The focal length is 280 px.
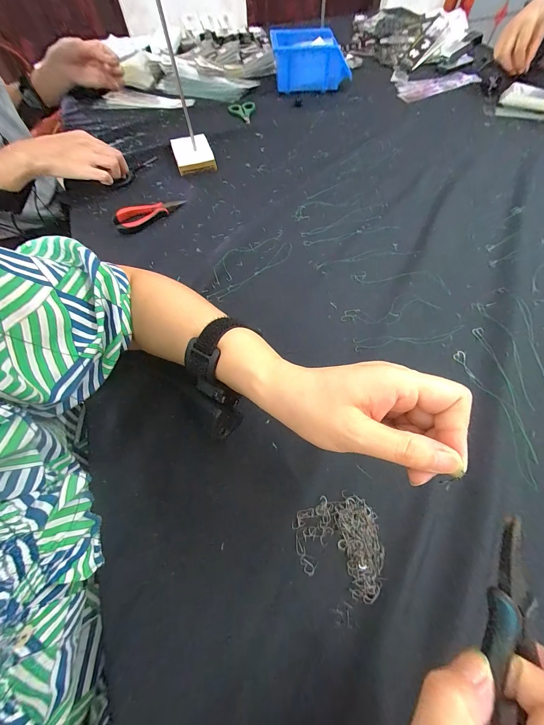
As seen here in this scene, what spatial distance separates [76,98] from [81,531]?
2.986 ft

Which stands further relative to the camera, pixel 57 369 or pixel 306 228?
pixel 306 228

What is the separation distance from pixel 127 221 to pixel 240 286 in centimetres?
23.1

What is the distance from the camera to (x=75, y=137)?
429mm

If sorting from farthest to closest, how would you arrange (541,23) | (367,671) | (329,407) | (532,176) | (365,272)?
1. (541,23)
2. (532,176)
3. (365,272)
4. (367,671)
5. (329,407)

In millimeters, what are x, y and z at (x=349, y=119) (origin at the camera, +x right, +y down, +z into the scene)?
(176, -552, 626)

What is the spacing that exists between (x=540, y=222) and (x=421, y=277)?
9.26 inches

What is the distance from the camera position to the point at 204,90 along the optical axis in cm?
67.2

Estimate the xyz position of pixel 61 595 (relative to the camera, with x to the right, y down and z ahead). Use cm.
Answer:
(-15.5, 17.1, 20.2)

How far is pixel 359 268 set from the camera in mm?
402

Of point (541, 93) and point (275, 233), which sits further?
point (541, 93)

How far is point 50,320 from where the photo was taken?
207mm

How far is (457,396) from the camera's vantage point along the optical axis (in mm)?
160

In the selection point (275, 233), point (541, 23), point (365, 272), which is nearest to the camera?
point (365, 272)

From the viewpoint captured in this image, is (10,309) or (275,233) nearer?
(10,309)

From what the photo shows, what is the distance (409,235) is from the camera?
0.43 meters

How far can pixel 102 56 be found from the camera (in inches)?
18.57

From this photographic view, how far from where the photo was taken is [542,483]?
268 millimetres

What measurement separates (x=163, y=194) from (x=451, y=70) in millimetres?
849

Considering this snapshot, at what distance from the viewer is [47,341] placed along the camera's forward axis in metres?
0.21

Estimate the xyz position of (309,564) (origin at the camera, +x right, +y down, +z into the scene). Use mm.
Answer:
(33, 176, 239)

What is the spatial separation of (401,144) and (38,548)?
79.7cm

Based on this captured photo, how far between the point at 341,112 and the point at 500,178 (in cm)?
38.0
